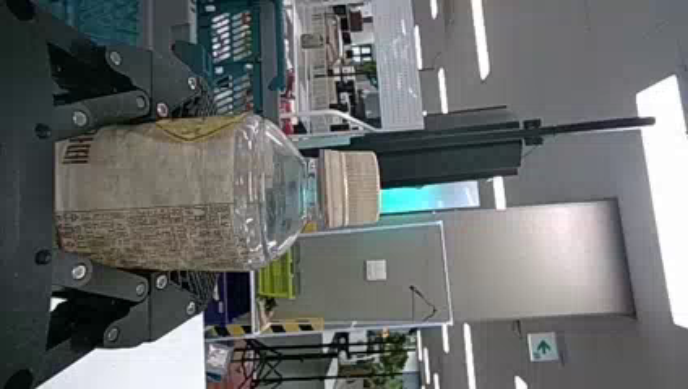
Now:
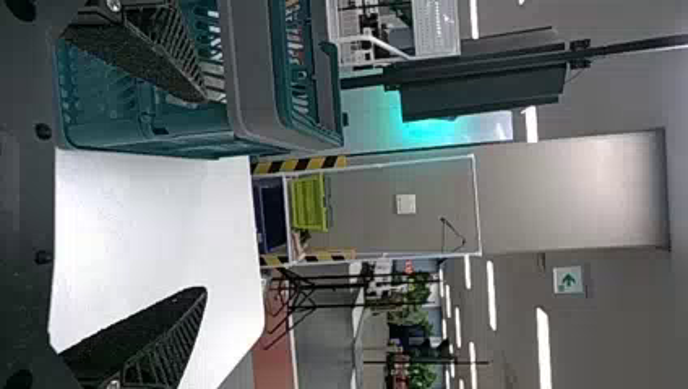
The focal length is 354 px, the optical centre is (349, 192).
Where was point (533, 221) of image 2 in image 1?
[502, 288]
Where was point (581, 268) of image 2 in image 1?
[555, 334]
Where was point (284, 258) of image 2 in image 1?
[248, 327]
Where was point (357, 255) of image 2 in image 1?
[326, 324]
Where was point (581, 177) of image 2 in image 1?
[546, 244]
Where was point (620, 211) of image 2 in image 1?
[586, 278]
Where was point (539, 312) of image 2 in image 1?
[518, 380]
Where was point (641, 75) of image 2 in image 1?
[592, 148]
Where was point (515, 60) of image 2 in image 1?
[474, 136]
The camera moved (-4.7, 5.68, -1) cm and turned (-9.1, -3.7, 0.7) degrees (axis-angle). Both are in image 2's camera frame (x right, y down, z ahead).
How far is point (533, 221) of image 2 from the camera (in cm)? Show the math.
Match in image 1: (502, 288)
Lens distortion: small
Corrected for the turn = (502, 288) rotated by (9.1, 3.7, -0.7) degrees = (526, 230)
Disparity in y = 230 − 221 = 9 px, too small to triangulate
Depth by eye ≈ 221.5 cm
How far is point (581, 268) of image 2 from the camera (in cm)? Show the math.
Match in image 1: (555, 334)
Lens distortion: small
Corrected for the turn = (555, 334) rotated by (9.1, 3.7, -0.7) degrees = (577, 274)
Disparity in y = 274 − 268 = 6 px, too small to triangulate
Depth by eye ≈ 308.3 cm
